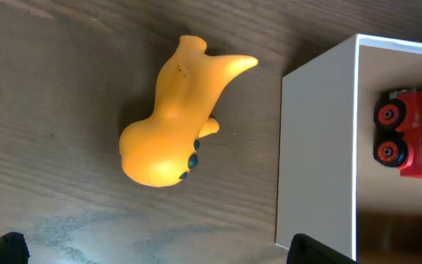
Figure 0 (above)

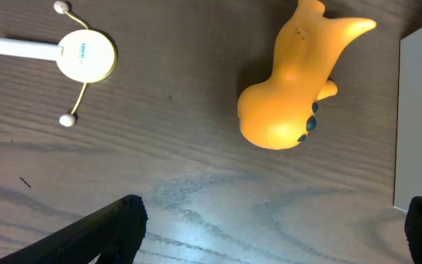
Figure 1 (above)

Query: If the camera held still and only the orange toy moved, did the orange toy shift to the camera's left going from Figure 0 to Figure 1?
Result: No.
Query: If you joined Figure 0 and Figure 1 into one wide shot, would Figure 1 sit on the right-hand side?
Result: No.
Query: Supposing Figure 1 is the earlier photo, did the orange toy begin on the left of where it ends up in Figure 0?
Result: No.
